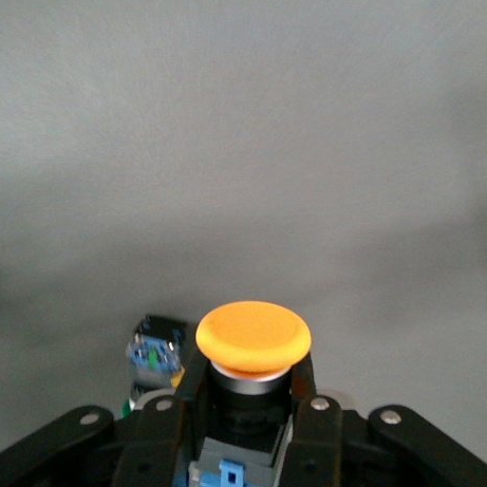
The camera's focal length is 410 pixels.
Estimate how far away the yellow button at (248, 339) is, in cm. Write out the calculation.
Physical size ≈ 4.1 cm
Edges: (197, 339), (311, 339)
Size in the image = 311 - 197 = 114 px
Depth = focal length * physical size / size in the image = 410 * 4.1 / 114 = 14.7 cm
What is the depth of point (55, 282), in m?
0.301
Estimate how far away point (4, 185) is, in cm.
27.9
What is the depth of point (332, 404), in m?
0.117
